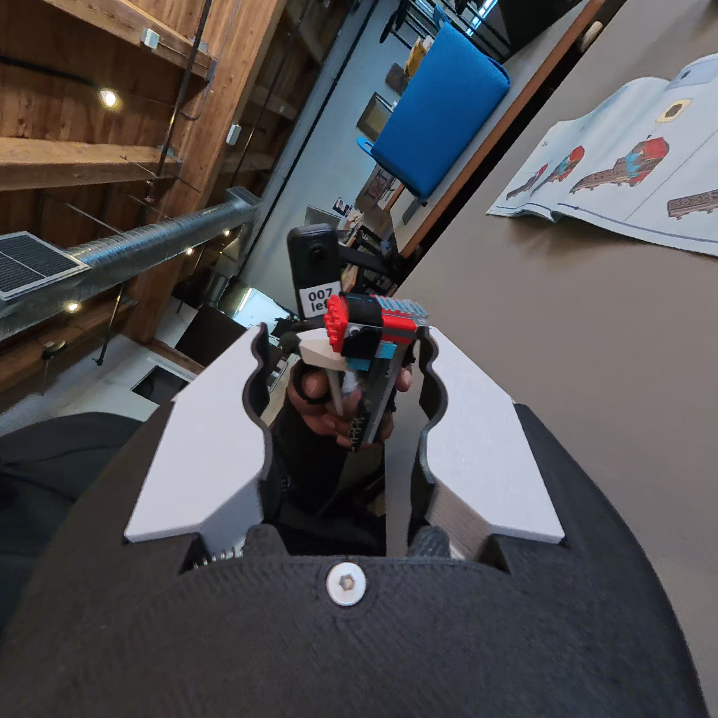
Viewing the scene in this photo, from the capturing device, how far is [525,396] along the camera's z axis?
0.247m

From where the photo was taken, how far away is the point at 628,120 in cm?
29.8

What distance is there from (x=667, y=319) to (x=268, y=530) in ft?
0.760

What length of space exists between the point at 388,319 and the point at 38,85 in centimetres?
396.4

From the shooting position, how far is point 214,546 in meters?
0.063

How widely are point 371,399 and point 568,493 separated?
129mm

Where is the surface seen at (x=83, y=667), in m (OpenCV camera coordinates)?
(-0.035, 0.039, 0.041)

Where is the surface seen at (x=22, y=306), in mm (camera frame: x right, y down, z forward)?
(-2217, -343, 2091)

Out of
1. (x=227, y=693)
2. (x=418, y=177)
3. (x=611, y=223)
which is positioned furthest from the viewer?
(x=418, y=177)

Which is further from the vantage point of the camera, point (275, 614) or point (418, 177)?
point (418, 177)

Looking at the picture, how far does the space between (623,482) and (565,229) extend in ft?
0.794

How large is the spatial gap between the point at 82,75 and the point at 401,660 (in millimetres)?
4321

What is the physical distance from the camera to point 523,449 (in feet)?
0.262

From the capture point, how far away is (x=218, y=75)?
150.00 inches

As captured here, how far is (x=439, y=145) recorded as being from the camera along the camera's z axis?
1.109 meters

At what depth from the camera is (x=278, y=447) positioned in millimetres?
400

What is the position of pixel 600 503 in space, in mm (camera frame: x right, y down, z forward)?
(49, 29, 70)

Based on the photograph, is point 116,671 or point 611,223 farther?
point 611,223

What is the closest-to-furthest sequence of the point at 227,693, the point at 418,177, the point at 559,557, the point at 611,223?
1. the point at 227,693
2. the point at 559,557
3. the point at 611,223
4. the point at 418,177

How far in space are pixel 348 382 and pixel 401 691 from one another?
17.8 cm

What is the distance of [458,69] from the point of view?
3.265 ft

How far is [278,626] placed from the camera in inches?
1.80

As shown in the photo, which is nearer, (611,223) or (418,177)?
(611,223)
